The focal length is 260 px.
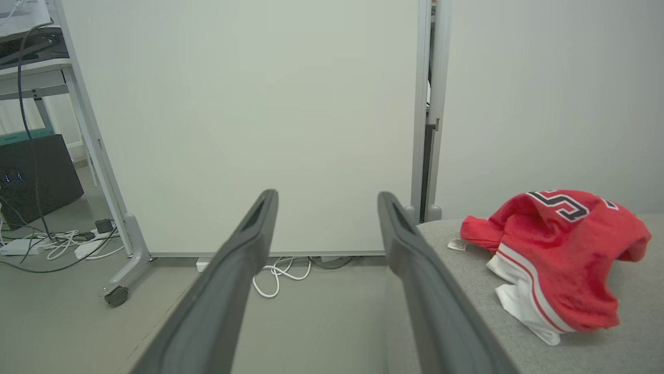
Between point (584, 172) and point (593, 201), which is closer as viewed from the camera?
point (593, 201)

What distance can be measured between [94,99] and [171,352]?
1.015 meters

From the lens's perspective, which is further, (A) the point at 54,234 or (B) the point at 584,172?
(A) the point at 54,234

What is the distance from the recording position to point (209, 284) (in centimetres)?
6.5

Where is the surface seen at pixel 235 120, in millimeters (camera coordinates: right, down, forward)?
(-270, -189, 735)

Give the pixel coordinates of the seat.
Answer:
(467, 281)

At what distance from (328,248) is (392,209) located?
2.654ft

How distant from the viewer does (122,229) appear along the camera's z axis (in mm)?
1038

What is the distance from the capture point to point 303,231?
2.810 ft

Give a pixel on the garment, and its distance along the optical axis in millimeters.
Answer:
(565, 254), 241 millimeters

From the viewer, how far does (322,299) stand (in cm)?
78.0

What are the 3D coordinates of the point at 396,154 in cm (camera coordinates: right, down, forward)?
(19.6, -9.1, 73.4)

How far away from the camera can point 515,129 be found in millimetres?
676

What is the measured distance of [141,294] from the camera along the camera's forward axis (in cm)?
84.5

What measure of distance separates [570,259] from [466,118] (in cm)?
53.4

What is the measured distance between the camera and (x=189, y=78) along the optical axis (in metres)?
0.701

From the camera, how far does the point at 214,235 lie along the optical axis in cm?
89.0

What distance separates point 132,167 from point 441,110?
0.969 meters

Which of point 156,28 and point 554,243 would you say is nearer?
point 554,243
